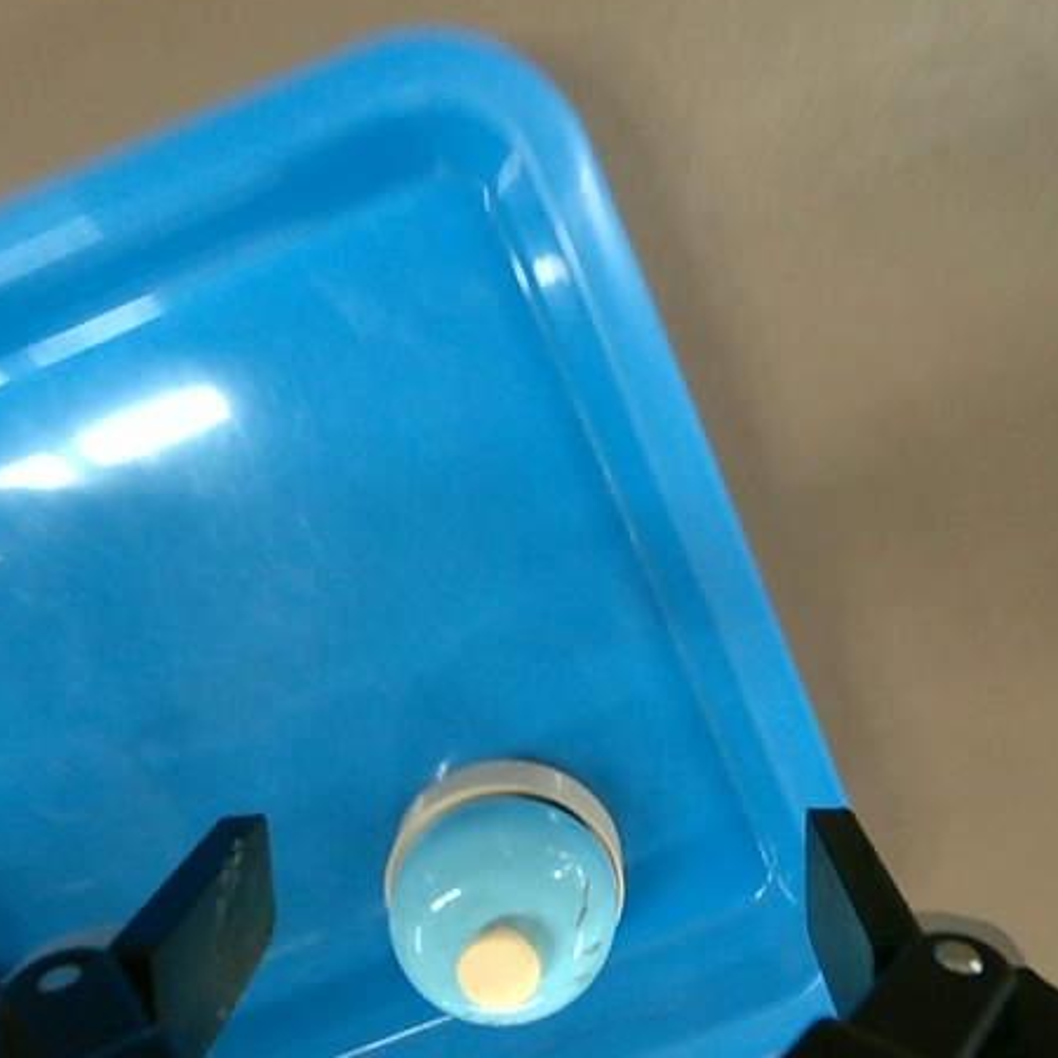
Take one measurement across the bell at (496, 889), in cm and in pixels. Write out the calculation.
Physical size ≈ 6.2 cm
Edge pixels: (391, 854), (616, 929)
Apparent size = √((616 - 391)² + (929 - 854)²) = 237 px
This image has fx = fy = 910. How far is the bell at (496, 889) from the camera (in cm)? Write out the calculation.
Depth = focal length · physical size / apparent size = 910 · 6.2 / 237 = 23.8 cm
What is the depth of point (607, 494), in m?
0.236
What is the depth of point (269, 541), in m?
0.235
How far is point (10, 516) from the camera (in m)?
0.229
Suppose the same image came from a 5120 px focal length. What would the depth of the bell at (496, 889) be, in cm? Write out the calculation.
Depth = focal length · physical size / apparent size = 5120 · 6.2 / 237 = 133.9 cm
